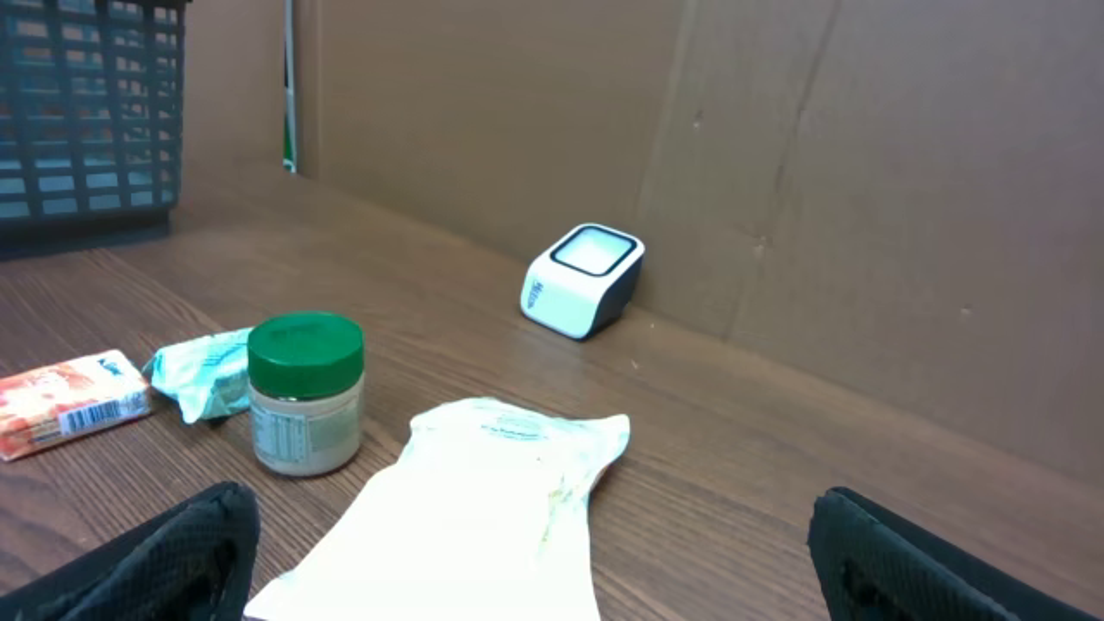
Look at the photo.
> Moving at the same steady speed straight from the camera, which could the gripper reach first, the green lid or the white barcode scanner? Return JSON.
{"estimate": "the green lid"}
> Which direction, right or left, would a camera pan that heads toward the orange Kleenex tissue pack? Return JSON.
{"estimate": "left"}
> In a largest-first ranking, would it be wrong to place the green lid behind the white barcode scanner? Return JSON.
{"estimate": "no"}
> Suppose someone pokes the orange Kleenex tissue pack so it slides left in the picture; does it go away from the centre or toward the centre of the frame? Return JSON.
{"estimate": "away from the centre"}
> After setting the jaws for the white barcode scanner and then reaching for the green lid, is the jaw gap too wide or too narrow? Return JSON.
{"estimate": "too wide"}
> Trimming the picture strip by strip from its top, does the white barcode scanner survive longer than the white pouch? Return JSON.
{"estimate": "no"}
